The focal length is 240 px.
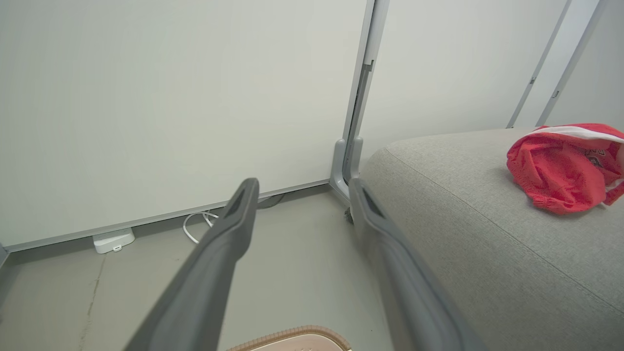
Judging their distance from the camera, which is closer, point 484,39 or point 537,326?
point 537,326

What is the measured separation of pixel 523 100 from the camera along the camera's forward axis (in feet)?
4.09

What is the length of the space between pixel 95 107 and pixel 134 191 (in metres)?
0.22

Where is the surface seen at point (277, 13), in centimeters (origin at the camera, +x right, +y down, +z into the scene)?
(-8.2, -36.0, 54.5)

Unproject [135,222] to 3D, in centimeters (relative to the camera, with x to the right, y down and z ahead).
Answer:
(-48.0, 14.7, 63.0)

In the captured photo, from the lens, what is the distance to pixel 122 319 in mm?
484

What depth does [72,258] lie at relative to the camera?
591 mm

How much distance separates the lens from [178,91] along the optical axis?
20.91 inches

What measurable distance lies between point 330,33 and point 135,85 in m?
0.48

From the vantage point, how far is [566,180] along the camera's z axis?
349 mm

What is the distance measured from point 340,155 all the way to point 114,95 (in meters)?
0.65

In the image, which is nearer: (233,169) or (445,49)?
(233,169)

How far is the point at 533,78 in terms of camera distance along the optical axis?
118.2cm

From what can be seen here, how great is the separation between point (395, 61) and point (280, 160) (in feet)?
1.60

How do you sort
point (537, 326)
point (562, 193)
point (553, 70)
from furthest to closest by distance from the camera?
point (553, 70) > point (562, 193) > point (537, 326)

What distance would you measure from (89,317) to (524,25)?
67.35 inches

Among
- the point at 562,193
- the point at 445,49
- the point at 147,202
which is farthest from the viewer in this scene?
the point at 445,49

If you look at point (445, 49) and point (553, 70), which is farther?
point (553, 70)

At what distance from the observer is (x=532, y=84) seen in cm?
119.6

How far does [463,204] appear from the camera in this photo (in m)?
0.40

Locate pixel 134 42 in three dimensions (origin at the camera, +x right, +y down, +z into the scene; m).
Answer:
(-0.351, -0.250, 0.453)

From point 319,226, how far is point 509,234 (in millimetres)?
527

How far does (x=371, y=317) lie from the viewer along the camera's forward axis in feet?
1.78
